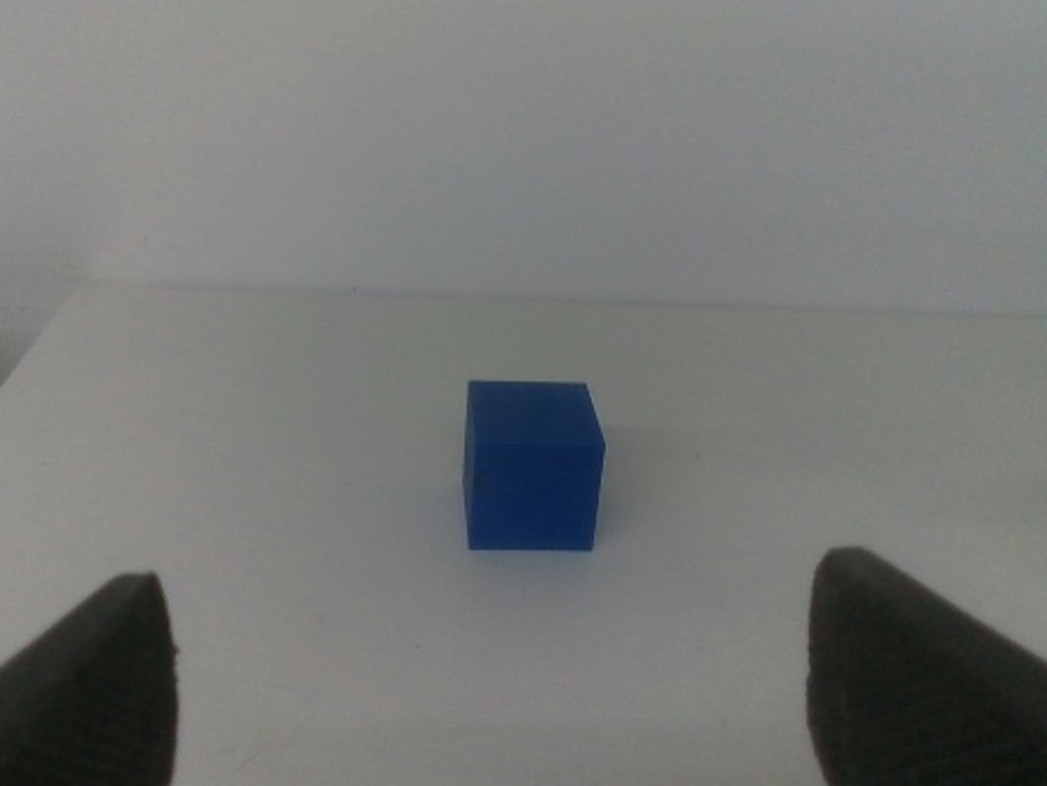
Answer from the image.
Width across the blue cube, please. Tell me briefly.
About 2.0in, judging by the image.

